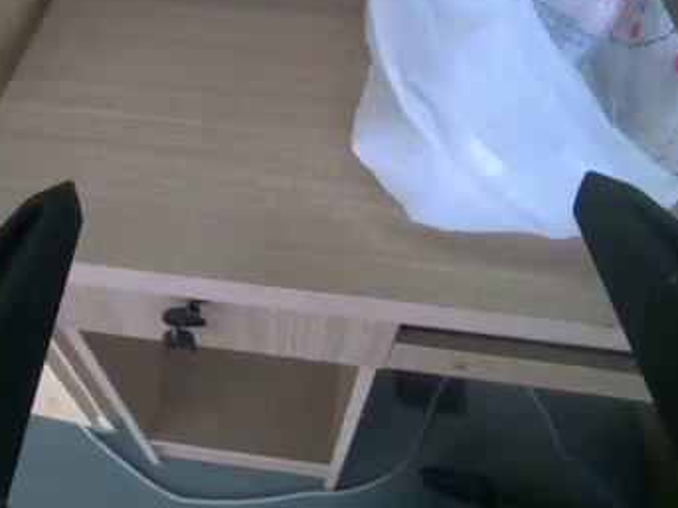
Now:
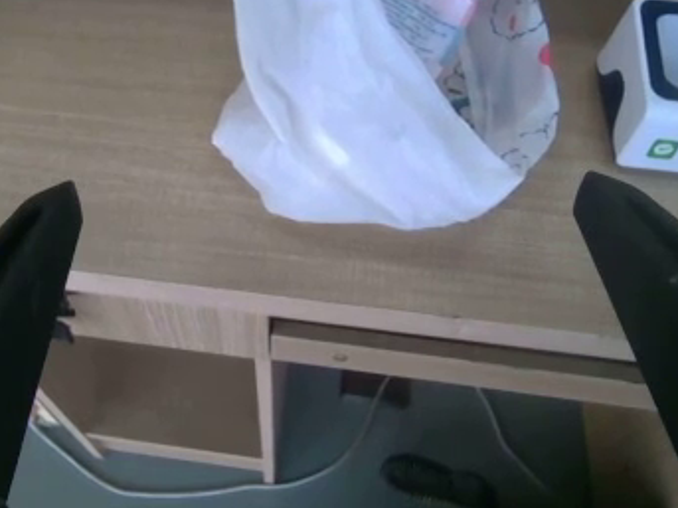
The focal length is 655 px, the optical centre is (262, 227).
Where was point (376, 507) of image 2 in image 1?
out of view
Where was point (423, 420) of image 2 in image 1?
[482, 426]
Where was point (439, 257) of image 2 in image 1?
[585, 267]
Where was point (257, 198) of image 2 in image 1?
[399, 207]
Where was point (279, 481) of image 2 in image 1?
[339, 487]
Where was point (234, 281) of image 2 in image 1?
[383, 291]
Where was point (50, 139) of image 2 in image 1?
[177, 147]
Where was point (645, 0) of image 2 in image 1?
out of view
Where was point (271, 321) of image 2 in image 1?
[402, 329]
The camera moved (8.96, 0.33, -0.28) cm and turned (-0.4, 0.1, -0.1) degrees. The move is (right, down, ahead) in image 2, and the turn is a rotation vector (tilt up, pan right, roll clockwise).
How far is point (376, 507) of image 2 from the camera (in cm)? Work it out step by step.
Same point in image 1: out of view, so can't triangulate
Depth by eye ≈ 96.5 cm
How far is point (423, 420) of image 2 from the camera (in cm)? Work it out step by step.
Same point in image 1: (482, 426)
Lens distortion: small
With the camera's turn undone = (482, 426) rotated by (0.4, -0.1, 0.1) degrees = (480, 421)
Disparity in x = 480 − 423 = 57 px
Pixels from centre = 480 − 262 = 218 px
Depth = (focal length × move right − pixels from centre × move ahead) ÷ disparity = (655 × 8.96 − 218 × (-0.28)) ÷ 57 = (5868.8 − (-61.04)) ÷ 57 = 5929.84 ÷ 57 = 104.0 cm
